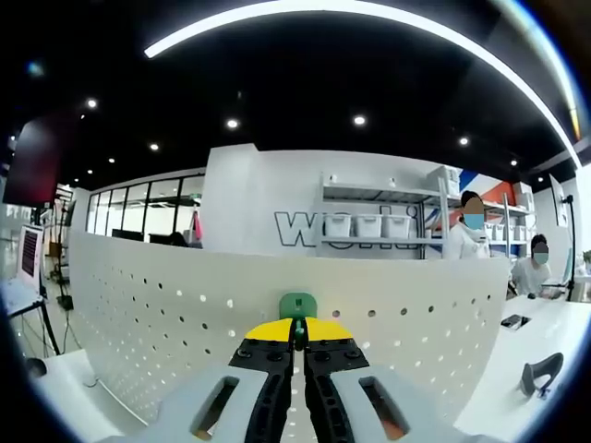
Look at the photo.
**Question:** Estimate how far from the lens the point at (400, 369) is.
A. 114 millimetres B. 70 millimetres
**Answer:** A

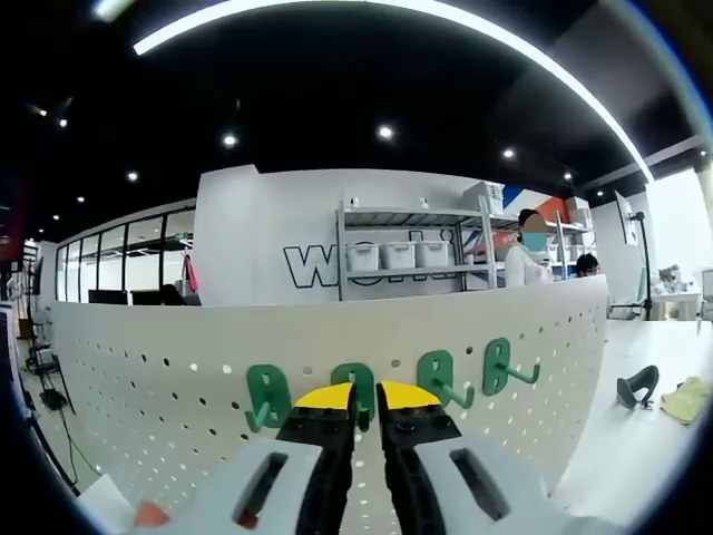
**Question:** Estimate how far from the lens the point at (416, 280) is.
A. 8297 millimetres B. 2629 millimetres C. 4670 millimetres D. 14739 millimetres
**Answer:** B

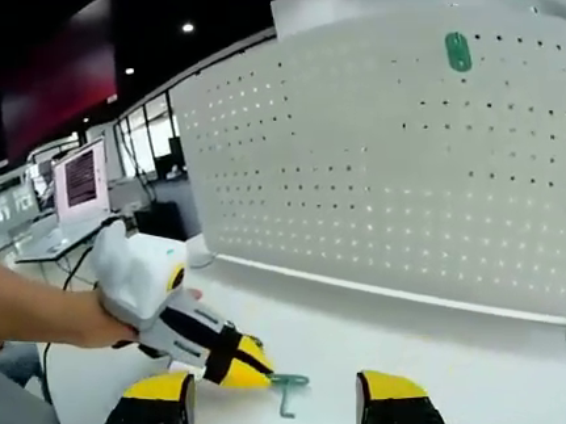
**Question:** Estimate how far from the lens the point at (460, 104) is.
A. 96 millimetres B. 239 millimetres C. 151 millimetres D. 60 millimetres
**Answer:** B

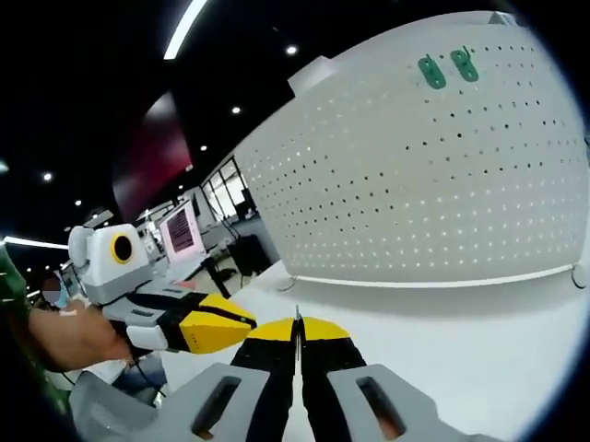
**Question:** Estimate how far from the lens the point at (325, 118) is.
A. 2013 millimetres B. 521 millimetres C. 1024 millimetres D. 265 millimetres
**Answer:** D

